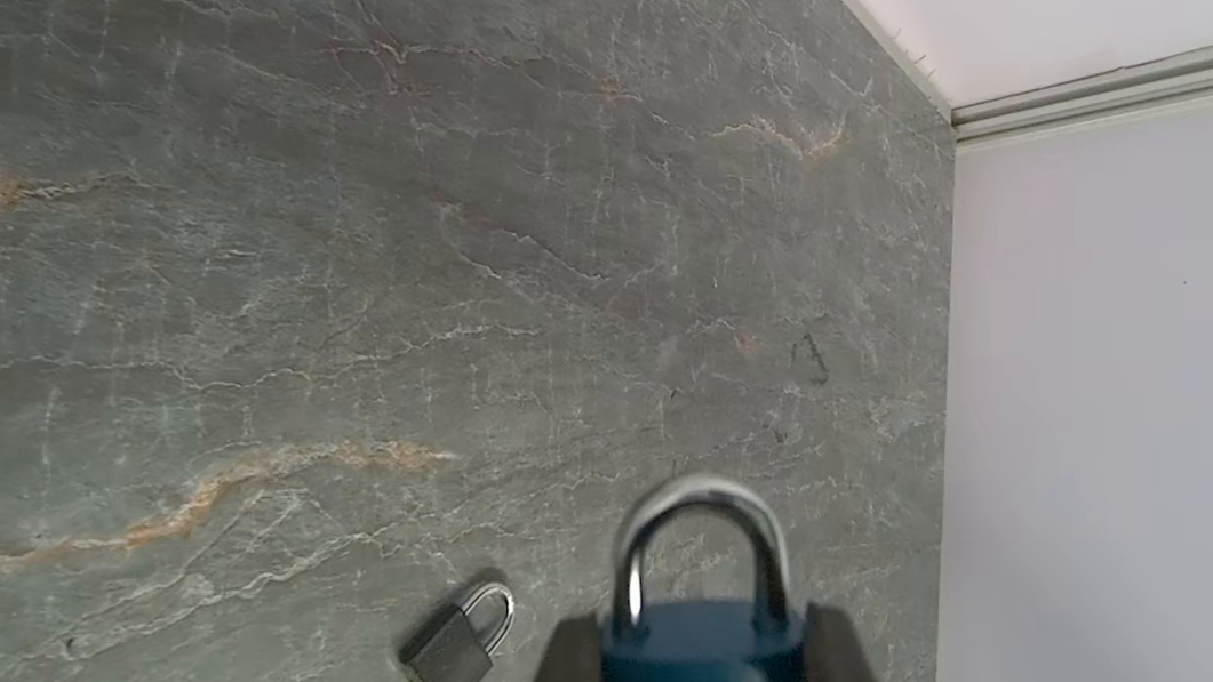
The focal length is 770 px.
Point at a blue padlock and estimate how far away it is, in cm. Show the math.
Position in the image: (697, 658)
Edge pixels: (604, 666), (801, 663)
Apparent span = √((801 - 604)² + (666 - 663)²) = 197 px
Actual span ≈ 2.1 cm
Distance from the camera = focal length × actual span / apparent span = 770 × 2.1 / 197 = 8.2 cm
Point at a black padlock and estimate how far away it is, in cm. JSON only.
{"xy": [446, 654], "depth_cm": 32.1}
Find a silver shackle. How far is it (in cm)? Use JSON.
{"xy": [720, 497], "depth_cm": 9.0}
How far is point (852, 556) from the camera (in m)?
0.57
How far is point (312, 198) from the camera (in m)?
0.31
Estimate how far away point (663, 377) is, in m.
0.45
